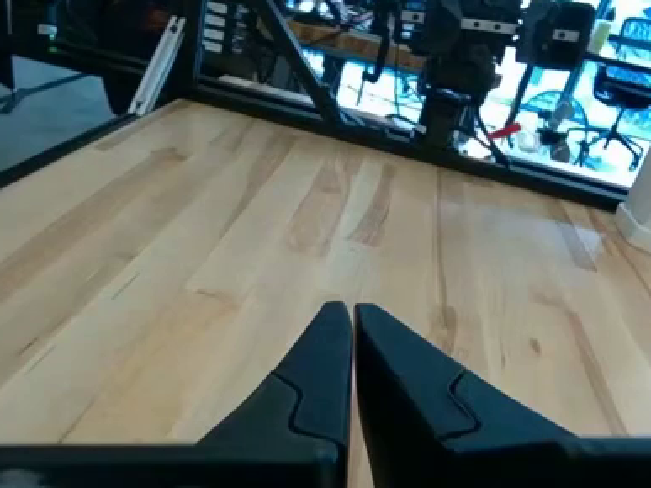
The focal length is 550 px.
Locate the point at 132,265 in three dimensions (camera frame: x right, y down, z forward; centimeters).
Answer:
(-14.1, 1.5, 39.5)

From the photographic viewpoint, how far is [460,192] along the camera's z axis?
66.9 centimetres

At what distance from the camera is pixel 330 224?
522 mm

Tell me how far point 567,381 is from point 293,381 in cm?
37.0

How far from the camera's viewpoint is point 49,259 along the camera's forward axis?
379mm

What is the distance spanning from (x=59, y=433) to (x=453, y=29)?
520 millimetres

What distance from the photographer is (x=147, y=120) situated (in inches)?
25.93

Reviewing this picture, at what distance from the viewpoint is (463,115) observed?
0.732 meters

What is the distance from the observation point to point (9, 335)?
31.0 cm

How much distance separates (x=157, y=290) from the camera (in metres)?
0.376

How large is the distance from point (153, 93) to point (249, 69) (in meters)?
0.153

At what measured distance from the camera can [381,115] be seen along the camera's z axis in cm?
79.3

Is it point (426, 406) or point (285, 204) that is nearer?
point (426, 406)

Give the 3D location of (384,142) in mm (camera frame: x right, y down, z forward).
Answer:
(79, -138, 744)

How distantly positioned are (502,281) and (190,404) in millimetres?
309

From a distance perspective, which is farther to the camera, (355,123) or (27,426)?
(355,123)

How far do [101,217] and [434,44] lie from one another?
393 mm

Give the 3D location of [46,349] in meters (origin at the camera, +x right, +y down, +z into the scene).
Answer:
(-0.159, 0.060, 0.308)

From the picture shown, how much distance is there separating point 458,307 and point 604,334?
125 millimetres

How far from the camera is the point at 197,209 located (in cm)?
48.9

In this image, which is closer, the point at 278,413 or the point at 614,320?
the point at 278,413

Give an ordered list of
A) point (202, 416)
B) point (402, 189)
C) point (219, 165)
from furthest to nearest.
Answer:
point (402, 189) > point (219, 165) > point (202, 416)

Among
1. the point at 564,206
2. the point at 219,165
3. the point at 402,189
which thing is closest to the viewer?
the point at 219,165
